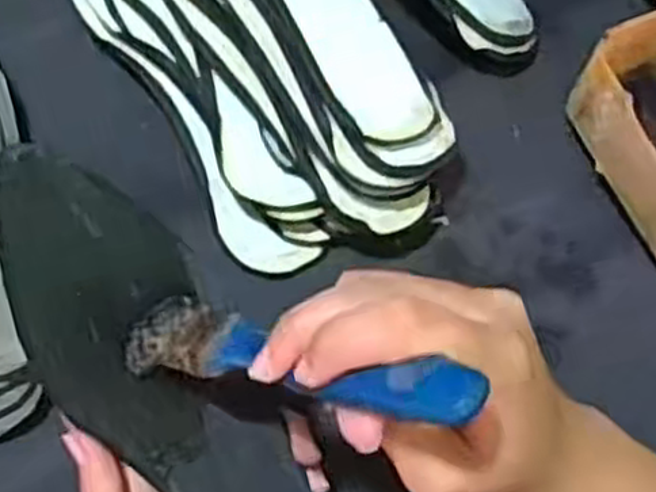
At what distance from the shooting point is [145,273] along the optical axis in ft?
1.215

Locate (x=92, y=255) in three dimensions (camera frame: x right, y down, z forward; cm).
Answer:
(-8.9, 0.4, 36.0)

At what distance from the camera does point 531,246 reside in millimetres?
510

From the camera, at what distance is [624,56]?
0.475 metres

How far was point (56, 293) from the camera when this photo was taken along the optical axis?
35.4 cm

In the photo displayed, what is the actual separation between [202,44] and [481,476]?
11.13 inches

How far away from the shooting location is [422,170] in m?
0.464

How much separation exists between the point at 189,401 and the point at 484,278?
0.189 metres

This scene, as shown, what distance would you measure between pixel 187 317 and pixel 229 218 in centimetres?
14.3

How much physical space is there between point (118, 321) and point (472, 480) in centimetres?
14.9

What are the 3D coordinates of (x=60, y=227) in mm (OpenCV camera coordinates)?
(-100, -7, 354)

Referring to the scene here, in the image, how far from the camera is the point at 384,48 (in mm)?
478

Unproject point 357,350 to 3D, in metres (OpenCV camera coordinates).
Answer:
(0.008, 0.029, 0.270)

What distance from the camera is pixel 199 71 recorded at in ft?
1.604

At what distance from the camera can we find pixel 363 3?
487mm

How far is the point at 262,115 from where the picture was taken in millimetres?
475
